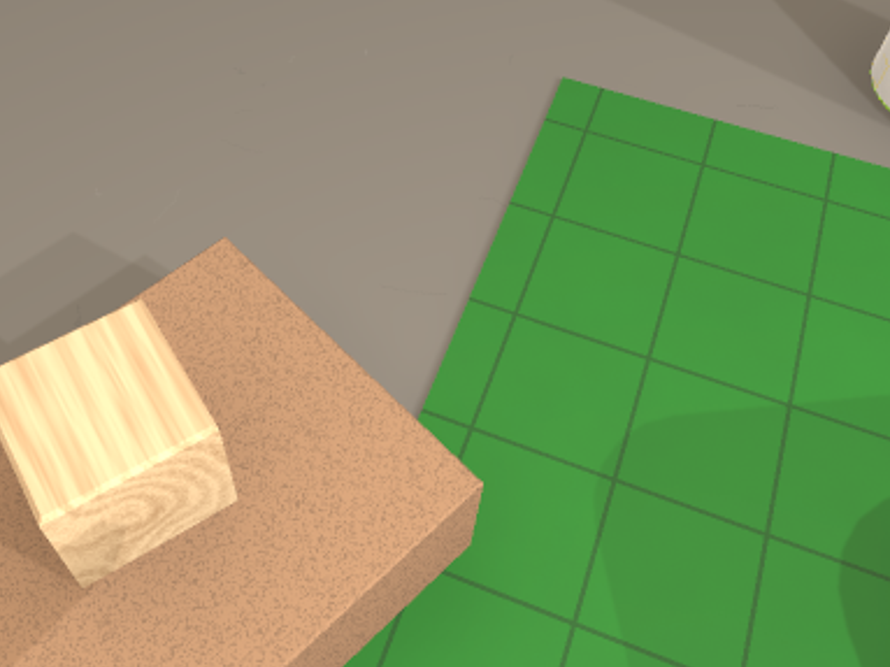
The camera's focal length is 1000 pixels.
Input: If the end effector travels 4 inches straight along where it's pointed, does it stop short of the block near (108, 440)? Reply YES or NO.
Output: YES.
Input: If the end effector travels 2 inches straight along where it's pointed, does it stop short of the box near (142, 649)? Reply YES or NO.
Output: YES.
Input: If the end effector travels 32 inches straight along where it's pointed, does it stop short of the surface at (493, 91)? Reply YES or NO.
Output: NO.
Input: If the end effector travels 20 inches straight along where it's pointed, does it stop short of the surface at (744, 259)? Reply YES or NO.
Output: NO.
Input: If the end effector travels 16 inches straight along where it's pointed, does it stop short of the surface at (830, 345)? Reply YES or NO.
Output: NO.
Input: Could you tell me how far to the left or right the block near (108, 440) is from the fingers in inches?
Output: 2.5 inches to the left.
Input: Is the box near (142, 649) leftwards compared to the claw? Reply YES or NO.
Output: YES.
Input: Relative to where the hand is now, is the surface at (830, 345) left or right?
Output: Right.
